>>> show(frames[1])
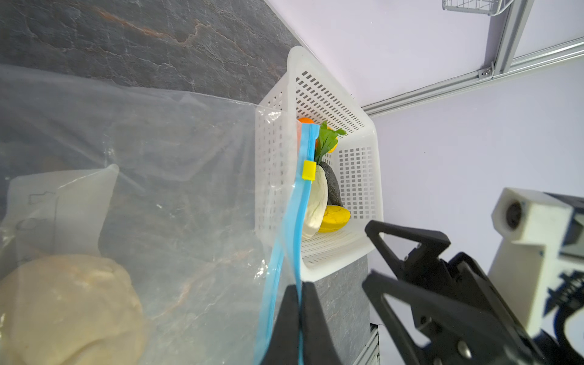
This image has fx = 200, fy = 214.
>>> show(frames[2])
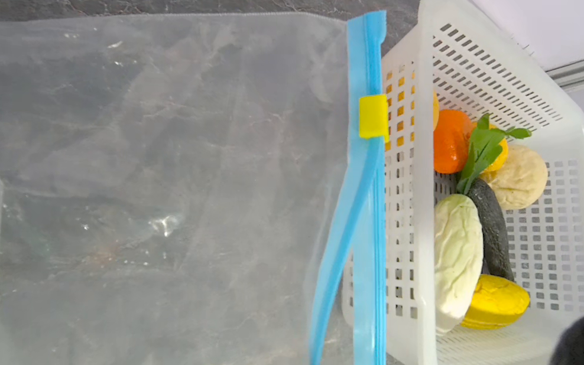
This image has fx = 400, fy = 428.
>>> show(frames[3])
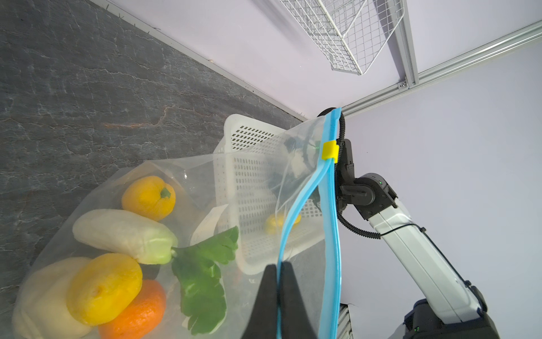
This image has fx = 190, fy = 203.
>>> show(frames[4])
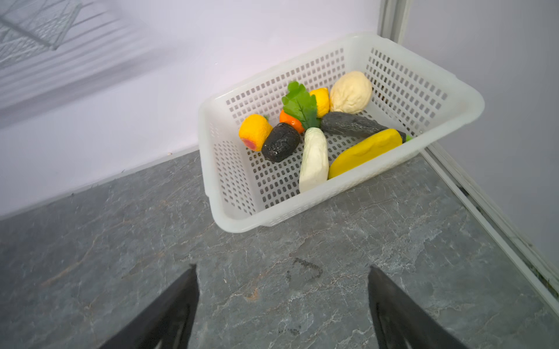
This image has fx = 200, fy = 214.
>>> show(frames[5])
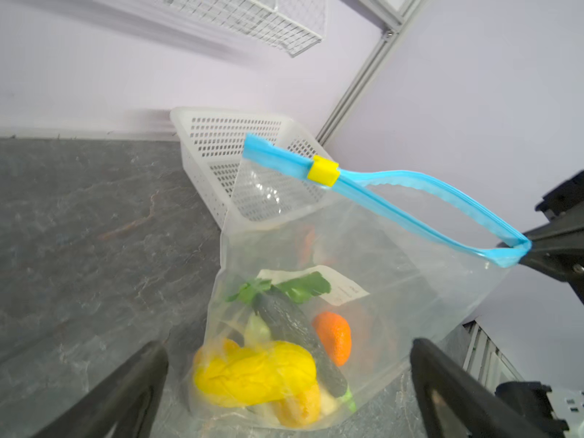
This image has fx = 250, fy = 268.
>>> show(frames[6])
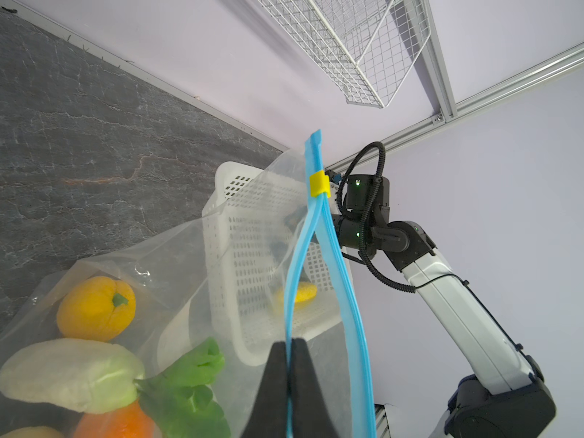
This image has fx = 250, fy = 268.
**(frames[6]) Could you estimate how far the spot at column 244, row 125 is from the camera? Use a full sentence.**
The range from the camera to the spot at column 244, row 125 is 0.589 m.

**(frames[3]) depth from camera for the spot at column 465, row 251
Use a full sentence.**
Judging by eye, the spot at column 465, row 251 is 0.572 m from the camera.

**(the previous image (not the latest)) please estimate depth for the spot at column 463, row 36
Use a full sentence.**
The camera sees the spot at column 463, row 36 at a depth of 0.635 m.

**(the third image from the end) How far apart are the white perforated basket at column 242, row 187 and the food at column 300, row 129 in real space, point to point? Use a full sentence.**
The food at column 300, row 129 lies at a distance from the white perforated basket at column 242, row 187 of about 0.146 m.

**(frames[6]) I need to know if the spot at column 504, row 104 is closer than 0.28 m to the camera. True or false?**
False.

